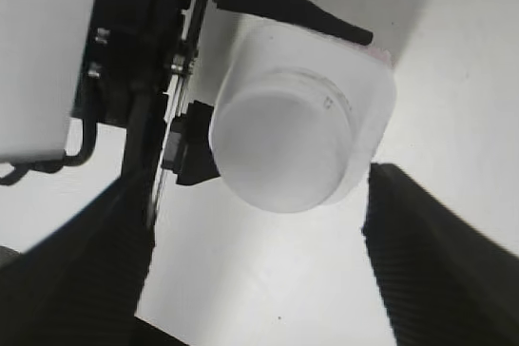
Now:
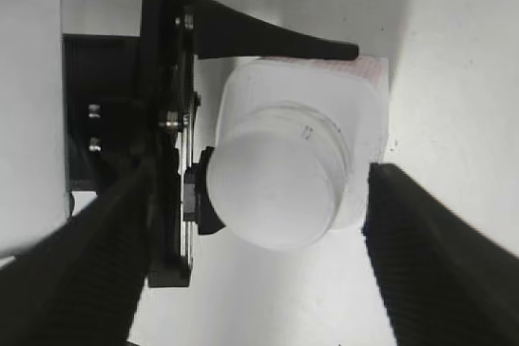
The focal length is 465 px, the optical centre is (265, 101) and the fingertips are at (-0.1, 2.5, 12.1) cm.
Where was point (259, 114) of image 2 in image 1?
[280, 75]
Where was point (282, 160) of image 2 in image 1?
[301, 125]
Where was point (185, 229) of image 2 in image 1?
[160, 176]
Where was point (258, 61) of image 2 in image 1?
[279, 23]
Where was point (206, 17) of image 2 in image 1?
out of view
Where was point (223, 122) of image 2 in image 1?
[233, 77]
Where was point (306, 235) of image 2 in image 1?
[299, 203]
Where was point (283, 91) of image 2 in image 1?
[303, 59]
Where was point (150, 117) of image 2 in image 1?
[158, 56]
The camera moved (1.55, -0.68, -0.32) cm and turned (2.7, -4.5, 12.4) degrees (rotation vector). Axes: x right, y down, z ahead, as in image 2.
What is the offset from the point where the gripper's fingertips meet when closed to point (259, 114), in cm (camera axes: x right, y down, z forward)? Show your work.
Same point in image 1: (280, 75)
Lens distortion: small
Corrected for the turn = (280, 75) rotated by (-2.7, 4.5, -12.4) degrees = (313, 90)
Parallax in x = 313 - 259 = 54 px
Pixels from centre = 313 - 265 = 48 px
Depth = (focal length * move right - pixels from centre * move ahead) / parallax = (465 * 1.55 - 48 * (-0.32)) / 54 = (720.75 - (-15.36)) / 54 = 736.11 / 54 = 13.6 cm
Right of the camera = (x - centre x) * depth / focal length = (259 - 265) * 13.6 / 465 = -0.2 cm
Down from the camera = (y - centre y) * depth / focal length = (114 - 101) * 13.6 / 465 = 0.4 cm
Offset = (right, down, depth) - fingertips = (-0.2, 0.4, 13.6) - (-0.1, 2.5, 12.1) = (-0.1, -2.1, 1.5) cm
Would closing now pinch that exact spot? no
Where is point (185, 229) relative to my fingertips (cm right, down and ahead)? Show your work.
Same point in image 1: (160, 176)
Lens distortion: small
Corrected for the turn = (160, 176) rotated by (-2.7, 4.5, -12.4) degrees = (217, 214)
Parallax in x = 217 - 185 = 32 px
Pixels from centre = 217 - 265 = -48 px
Depth = (focal length * move right - pixels from centre * move ahead) / parallax = (465 * 1.55 - (-48) * (-0.32)) / 32 = (720.75 - 15.36) / 32 = 705.39 / 32 = 22.0 cm
Right of the camera = (x - centre x) * depth / focal length = (185 - 265) * 22.0 / 465 = -3.8 cm
Down from the camera = (y - centre y) * depth / focal length = (229 - 101) * 22.0 / 465 = 6.1 cm
Offset = (right, down, depth) - fingertips = (-3.8, 6.1, 22.0) - (-0.1, 2.5, 12.1) = (-3.7, 3.6, 9.9) cm
Would closing now pinch that exact spot? no
